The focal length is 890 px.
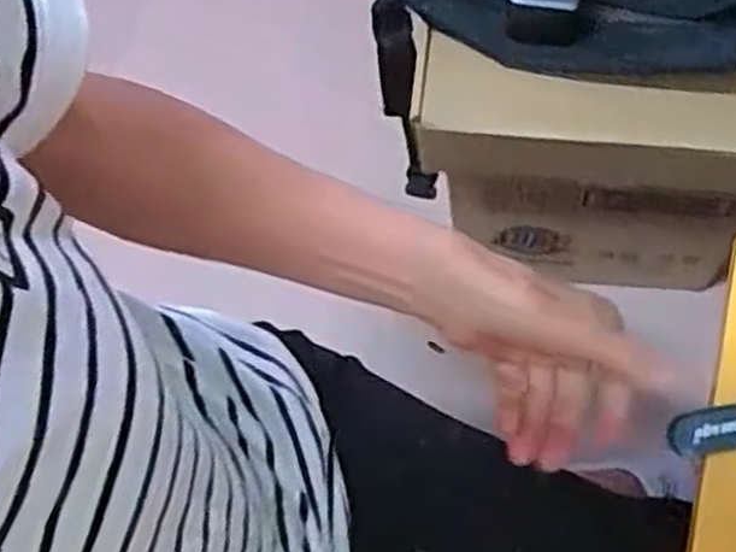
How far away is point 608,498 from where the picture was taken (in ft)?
1.770

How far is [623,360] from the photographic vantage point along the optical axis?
1.322 feet

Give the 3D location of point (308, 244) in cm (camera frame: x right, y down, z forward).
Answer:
(-2.4, -1.5, 41.8)

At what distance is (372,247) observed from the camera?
0.414m

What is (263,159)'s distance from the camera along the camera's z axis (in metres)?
0.418

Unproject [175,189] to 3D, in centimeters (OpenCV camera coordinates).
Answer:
(-8.0, -3.9, 41.2)

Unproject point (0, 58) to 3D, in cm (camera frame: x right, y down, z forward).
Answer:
(-11.8, -7.4, 32.5)

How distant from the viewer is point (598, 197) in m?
0.769

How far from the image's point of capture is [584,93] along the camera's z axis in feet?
2.123

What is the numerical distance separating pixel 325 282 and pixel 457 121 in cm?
26.0

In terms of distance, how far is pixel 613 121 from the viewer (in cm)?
63.3

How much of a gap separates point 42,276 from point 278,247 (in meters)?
0.153

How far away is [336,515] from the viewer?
0.486 m

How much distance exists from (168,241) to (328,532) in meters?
0.167

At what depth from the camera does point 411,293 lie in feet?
1.373

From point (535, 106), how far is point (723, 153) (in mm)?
145
